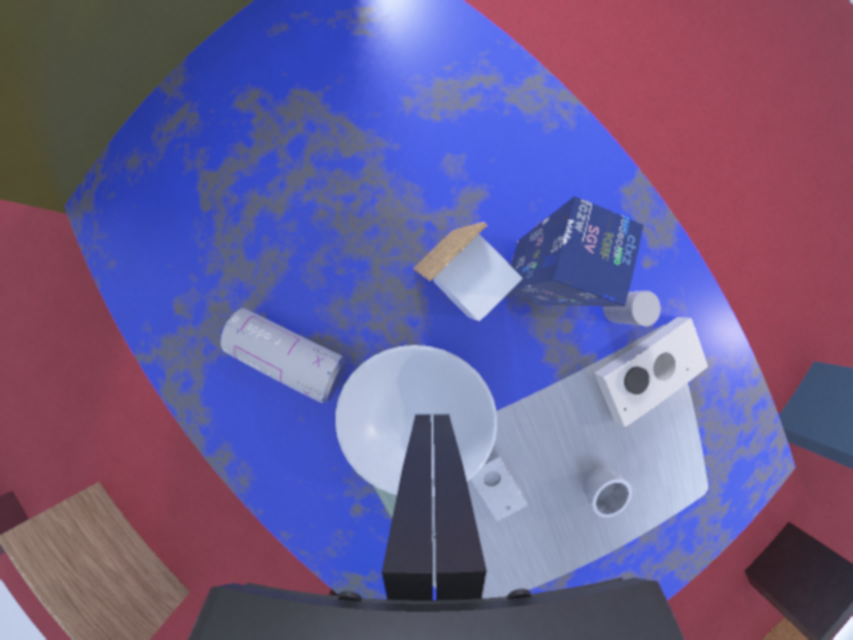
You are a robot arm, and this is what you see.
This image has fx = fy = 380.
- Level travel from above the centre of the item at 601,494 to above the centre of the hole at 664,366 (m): 0.160 metres
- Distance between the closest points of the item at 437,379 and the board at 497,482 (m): 0.022 metres
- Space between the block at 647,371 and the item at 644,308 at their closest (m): 0.036 metres
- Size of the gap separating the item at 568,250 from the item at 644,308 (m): 0.064 metres
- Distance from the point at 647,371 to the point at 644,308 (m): 0.081 metres
